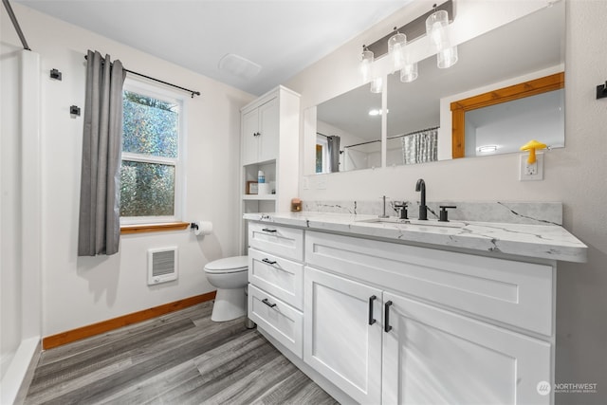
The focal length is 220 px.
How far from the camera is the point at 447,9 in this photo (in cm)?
133

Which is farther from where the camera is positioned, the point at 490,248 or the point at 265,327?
the point at 265,327

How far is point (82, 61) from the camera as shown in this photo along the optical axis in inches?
66.3

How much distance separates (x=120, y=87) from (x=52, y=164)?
0.74m

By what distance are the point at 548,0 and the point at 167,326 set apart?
10.1 feet

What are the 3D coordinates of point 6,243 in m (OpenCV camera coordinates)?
(-1.86, 0.25, 1.40)

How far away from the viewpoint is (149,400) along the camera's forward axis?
1.13 meters

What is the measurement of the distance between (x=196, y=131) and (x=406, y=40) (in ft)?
6.45

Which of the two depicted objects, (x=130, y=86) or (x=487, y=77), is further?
(x=130, y=86)

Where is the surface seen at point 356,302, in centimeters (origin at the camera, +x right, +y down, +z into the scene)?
(24, 45, 101)

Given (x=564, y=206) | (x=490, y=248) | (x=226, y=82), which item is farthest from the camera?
(x=226, y=82)

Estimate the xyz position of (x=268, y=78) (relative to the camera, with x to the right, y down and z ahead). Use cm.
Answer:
(-37, -132, 237)

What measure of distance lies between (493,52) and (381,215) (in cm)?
107

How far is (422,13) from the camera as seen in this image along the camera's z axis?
1.43 meters

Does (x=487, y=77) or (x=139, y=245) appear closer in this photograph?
(x=487, y=77)

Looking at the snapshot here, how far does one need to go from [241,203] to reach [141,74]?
1.46 meters

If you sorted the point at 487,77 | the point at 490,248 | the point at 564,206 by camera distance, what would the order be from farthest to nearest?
the point at 487,77 > the point at 564,206 > the point at 490,248

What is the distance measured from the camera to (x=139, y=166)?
205 centimetres

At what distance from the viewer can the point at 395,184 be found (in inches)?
60.2

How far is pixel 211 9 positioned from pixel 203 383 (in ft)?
7.77

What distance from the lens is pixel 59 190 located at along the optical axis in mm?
1592

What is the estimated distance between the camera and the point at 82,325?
166 centimetres

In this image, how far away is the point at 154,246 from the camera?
2.00 metres
